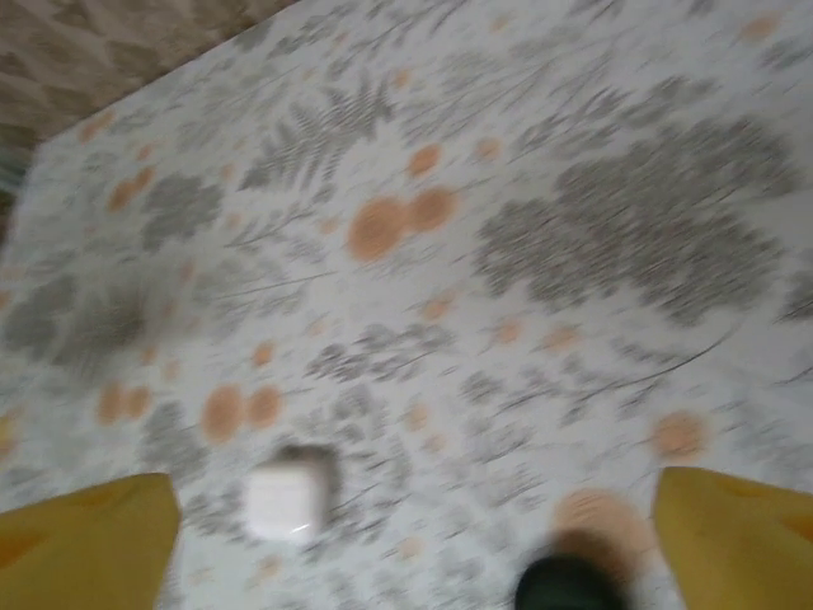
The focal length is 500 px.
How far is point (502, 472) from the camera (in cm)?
24.3
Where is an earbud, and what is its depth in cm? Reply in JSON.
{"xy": [568, 587], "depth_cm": 19.8}
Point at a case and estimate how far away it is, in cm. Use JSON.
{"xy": [286, 498], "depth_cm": 27.8}
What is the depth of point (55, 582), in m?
0.064
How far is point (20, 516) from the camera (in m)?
0.074
